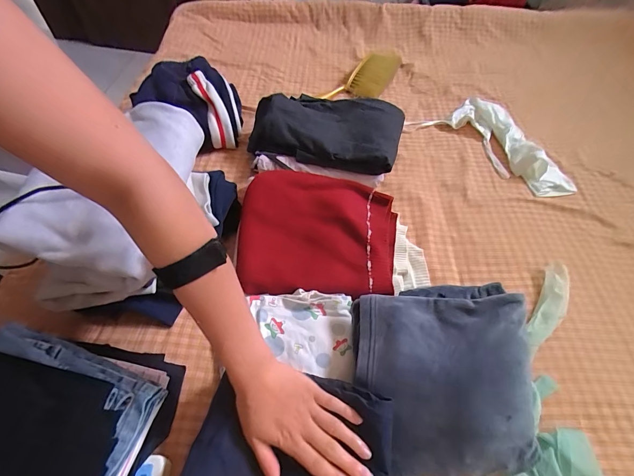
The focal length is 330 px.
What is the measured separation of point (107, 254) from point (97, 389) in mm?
145

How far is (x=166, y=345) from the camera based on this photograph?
0.480 meters

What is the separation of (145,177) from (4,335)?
30.0 cm

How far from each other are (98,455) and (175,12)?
1.189 metres

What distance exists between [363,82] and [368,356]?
725mm

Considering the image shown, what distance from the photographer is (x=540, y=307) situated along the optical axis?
515 mm

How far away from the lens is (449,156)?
74.2 centimetres

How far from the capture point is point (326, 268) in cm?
50.2

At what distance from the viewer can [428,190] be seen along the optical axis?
68.2 centimetres

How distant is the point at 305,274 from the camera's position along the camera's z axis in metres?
0.496

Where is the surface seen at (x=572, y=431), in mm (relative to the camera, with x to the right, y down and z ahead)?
(319, 241, 411)

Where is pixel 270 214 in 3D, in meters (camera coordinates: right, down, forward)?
(-0.076, -0.038, 0.540)

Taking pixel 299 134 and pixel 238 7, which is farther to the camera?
pixel 238 7

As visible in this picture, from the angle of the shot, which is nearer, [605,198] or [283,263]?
[283,263]

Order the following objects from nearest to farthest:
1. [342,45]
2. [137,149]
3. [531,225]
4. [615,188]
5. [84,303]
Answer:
[137,149], [84,303], [531,225], [615,188], [342,45]

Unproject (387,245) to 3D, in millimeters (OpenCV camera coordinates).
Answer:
(113, 13, 525)

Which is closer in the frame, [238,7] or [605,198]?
[605,198]

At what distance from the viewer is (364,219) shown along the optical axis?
539mm

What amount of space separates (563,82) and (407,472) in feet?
3.469

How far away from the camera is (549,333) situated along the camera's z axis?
0.492 m

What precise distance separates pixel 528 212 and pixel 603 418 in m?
0.359

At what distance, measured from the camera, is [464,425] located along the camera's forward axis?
34.7 cm

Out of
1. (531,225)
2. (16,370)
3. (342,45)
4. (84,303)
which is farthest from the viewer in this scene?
(342,45)
